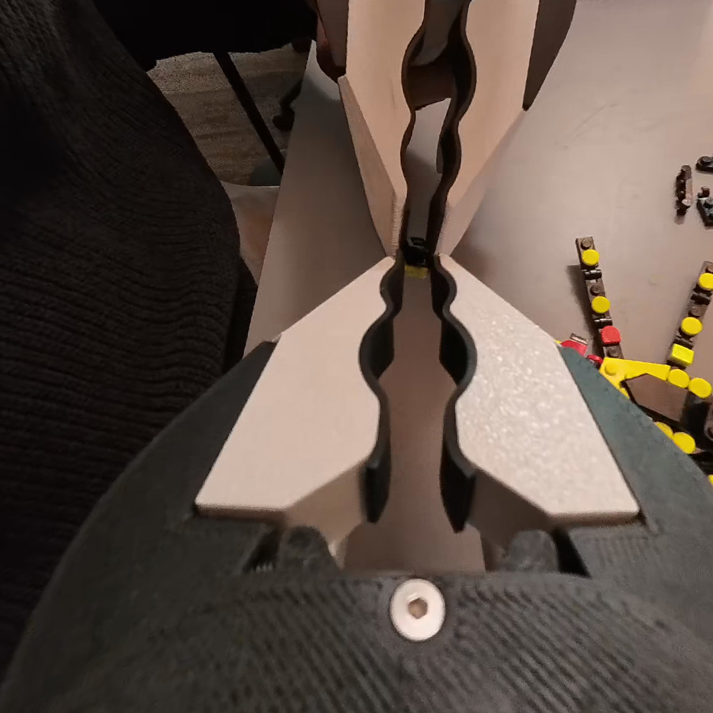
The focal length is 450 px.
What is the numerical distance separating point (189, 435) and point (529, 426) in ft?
0.186

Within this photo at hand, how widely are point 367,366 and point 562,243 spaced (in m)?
0.178

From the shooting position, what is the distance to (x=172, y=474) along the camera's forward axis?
0.249ft

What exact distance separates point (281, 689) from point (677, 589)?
0.153 feet

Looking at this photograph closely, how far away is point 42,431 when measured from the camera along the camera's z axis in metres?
0.191

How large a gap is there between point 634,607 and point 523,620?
1.3 centimetres

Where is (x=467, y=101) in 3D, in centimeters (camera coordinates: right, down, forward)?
(3.7, -8.5, 13.7)

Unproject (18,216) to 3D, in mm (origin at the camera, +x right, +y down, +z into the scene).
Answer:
(-135, -58, 199)

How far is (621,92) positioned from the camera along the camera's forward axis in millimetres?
250

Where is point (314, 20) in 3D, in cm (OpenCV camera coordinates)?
(-2.5, -20.4, 25.6)

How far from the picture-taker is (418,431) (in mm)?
207

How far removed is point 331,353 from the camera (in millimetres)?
94

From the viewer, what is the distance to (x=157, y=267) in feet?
0.783

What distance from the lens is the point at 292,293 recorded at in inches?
9.91

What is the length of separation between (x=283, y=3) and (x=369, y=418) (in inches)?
11.51

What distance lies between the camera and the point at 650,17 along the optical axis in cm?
26.8

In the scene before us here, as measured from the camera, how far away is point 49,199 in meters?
0.211

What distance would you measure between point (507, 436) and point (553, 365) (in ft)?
0.069
